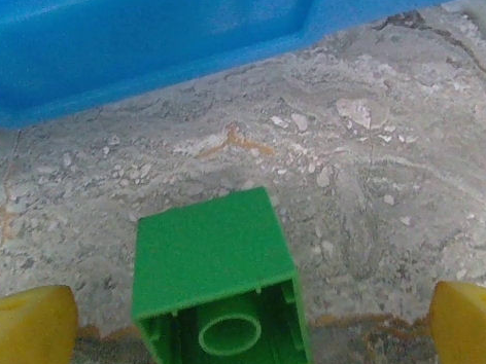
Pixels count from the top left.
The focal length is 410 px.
Query: Which way — right or left — should the gripper move to line up with the blue bin at pixel column 168, row 0?
Result: left
Query: If the green lego at pixel column 220, row 289 were slid to the blue bin at pixel column 168, row 0, which way would it move in the image, down or up?
Result: up
